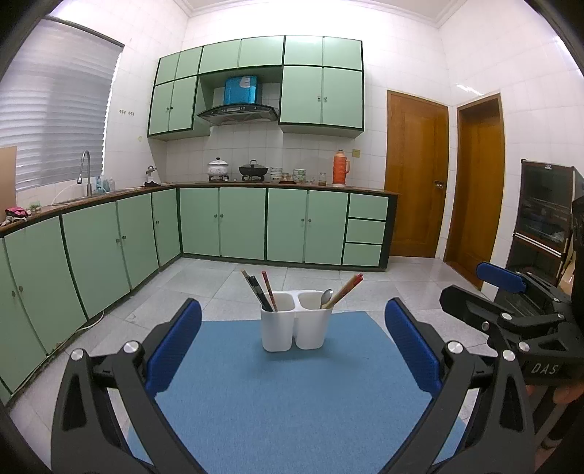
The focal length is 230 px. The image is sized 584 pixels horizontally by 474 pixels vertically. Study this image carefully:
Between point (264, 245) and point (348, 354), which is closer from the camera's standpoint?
point (348, 354)

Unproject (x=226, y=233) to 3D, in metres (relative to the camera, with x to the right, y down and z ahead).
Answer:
(-0.640, -0.055, 2.083)

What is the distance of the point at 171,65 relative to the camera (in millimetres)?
1660

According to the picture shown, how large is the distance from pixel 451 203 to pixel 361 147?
4.361ft

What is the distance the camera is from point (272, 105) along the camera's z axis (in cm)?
218.7

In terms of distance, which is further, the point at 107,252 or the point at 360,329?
the point at 107,252

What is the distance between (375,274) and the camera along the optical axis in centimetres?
203.1

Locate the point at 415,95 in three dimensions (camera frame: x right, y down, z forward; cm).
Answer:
(148.9, -173.8, 200.3)

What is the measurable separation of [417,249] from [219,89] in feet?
10.276

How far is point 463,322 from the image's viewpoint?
1.198m

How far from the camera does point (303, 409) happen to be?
30.7 cm

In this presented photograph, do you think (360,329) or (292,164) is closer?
(360,329)

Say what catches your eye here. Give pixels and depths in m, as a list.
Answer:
- spoon (326,298): 0.470 m
- blue mat (277,393): 0.339 m
- white two-cup holder (296,325): 0.443 m

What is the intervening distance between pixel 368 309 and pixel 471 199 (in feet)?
6.298

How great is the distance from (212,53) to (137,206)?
5.683 ft

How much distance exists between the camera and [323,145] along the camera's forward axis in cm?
228.7

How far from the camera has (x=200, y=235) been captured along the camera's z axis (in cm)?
211.0

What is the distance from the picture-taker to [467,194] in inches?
82.37
